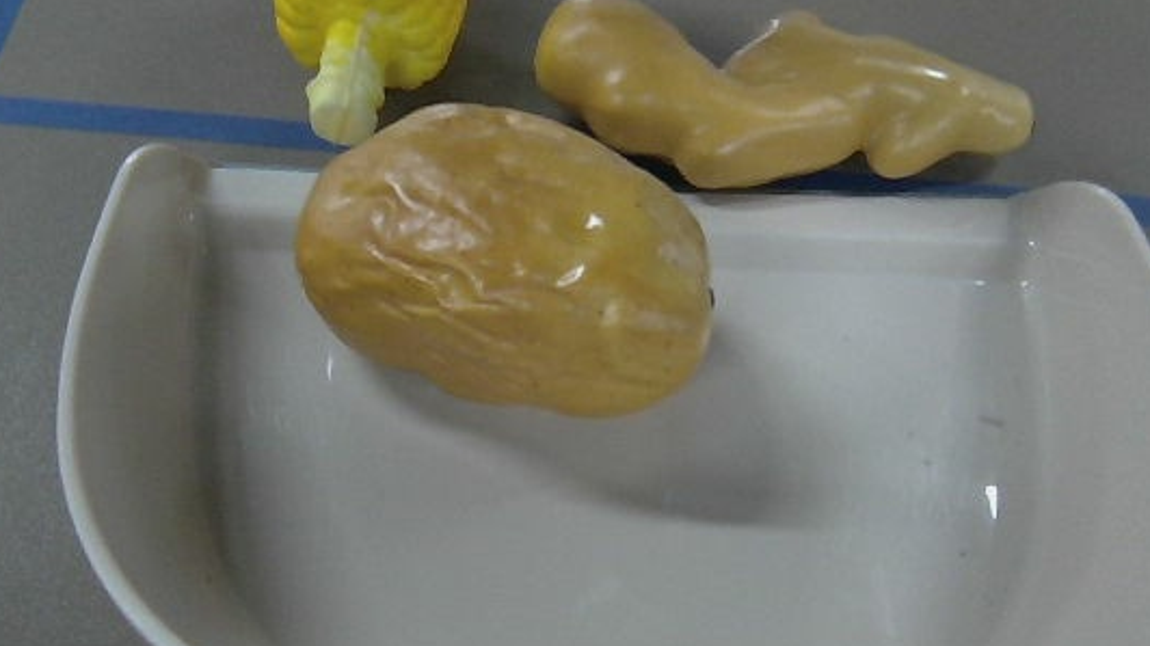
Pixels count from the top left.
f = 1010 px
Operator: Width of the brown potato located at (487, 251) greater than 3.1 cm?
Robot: Yes.
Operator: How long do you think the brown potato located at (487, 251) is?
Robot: It comes to about 8.6 cm.
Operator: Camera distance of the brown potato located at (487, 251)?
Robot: The depth is 19.7 cm.
